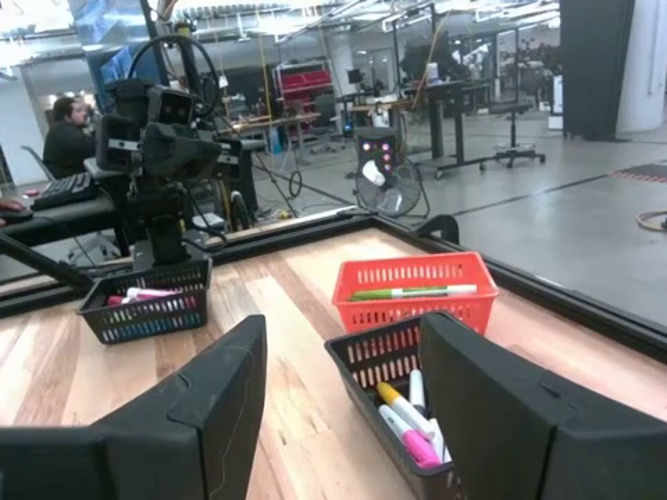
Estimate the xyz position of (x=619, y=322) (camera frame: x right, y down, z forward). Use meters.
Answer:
(0.256, 0.066, 0.422)

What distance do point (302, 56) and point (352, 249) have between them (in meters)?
4.029

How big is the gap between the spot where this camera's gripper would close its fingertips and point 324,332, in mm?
392

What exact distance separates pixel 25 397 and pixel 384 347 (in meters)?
0.366

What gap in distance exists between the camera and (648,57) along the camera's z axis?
4.888m

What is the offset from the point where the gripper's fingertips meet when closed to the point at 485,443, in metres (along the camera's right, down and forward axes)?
(0.023, 0.013, -0.032)

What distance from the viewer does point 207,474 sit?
6.1 centimetres

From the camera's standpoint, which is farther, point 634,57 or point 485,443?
point 634,57

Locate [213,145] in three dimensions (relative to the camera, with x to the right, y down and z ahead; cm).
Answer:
(-13.8, -12.0, 50.6)

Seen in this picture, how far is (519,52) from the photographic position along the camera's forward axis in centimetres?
461.3

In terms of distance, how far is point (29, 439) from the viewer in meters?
0.034

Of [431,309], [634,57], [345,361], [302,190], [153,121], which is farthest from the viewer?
[634,57]

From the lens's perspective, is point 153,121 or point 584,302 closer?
point 584,302

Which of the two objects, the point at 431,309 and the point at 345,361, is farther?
the point at 431,309

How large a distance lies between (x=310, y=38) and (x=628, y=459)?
4.671 metres

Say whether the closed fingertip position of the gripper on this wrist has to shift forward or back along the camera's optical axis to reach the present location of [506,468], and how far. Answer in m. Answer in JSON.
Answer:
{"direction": "back", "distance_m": 0.038}

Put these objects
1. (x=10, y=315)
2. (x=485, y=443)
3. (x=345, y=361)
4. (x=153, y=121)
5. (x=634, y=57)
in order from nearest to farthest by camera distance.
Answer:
(x=485, y=443), (x=345, y=361), (x=153, y=121), (x=10, y=315), (x=634, y=57)

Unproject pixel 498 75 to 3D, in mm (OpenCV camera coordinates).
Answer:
(1665, -1777, 4713)

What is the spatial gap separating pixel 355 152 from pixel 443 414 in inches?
176.66

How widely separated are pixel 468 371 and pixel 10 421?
47.8cm

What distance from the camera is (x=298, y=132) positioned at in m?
4.227

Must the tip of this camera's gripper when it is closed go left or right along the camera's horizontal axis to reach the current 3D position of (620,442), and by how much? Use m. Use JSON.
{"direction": "right", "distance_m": 0.028}

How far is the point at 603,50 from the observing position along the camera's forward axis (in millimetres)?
4917

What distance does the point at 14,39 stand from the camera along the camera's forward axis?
3818mm

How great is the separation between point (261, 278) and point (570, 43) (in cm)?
545.3

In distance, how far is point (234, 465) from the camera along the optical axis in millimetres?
74

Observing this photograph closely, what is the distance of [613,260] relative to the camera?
8.522 ft
